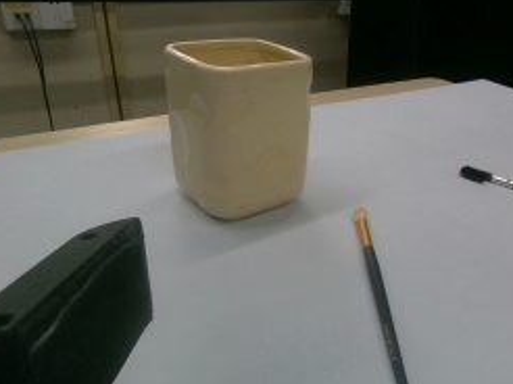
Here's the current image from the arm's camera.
The estimated length of the cup is 13.8 cm.
The physical width of the cup comes out to 9.6 cm.
